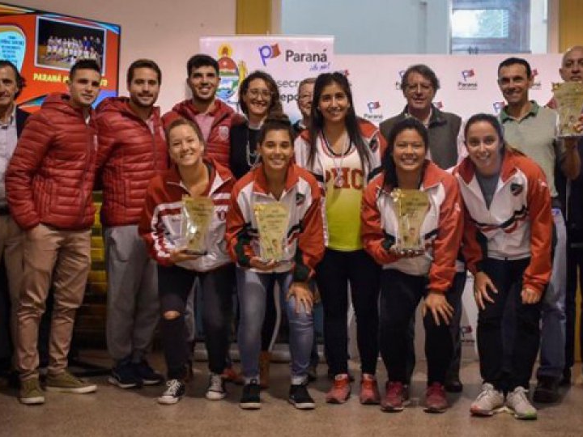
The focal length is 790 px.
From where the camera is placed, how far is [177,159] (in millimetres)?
3820

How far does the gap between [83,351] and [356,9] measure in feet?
15.9

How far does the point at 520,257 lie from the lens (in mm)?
3538

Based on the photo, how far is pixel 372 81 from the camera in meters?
5.53

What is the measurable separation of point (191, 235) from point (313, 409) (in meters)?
0.98

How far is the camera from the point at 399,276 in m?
3.62

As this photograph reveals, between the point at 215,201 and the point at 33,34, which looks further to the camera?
the point at 33,34

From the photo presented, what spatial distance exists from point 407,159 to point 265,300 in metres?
0.97

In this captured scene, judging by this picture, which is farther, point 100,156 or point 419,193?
point 100,156

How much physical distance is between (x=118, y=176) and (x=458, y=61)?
2613mm

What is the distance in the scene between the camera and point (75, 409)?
3683 mm

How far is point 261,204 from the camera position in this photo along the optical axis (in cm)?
355

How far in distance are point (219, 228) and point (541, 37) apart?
12.3 feet

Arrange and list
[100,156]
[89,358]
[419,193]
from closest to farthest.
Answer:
[419,193] < [100,156] < [89,358]

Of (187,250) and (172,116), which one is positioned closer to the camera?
(187,250)

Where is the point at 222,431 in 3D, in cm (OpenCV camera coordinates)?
(-28, 88, 325)

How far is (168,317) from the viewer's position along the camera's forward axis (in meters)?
3.80

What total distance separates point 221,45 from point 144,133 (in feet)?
5.55

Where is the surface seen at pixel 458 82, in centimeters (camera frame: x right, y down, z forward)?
(116, -95, 544)

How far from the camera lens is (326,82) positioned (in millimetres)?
3842

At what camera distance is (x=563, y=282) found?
390cm

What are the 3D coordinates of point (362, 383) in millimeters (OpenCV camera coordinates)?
(344, 801, 3818)

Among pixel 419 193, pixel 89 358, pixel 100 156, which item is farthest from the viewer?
pixel 89 358
